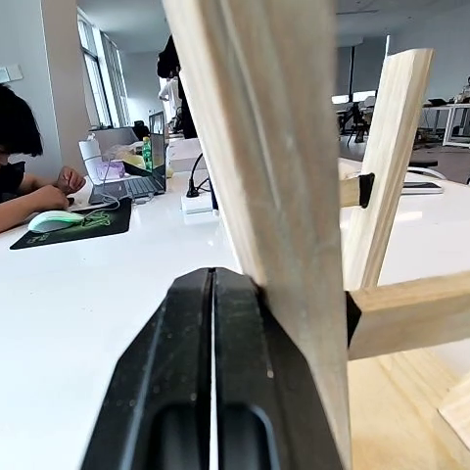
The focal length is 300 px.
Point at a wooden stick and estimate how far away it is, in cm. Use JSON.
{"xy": [445, 308], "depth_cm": 9.8}
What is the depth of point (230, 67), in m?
0.063
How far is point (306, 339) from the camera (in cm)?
8.4
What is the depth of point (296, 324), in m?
0.082
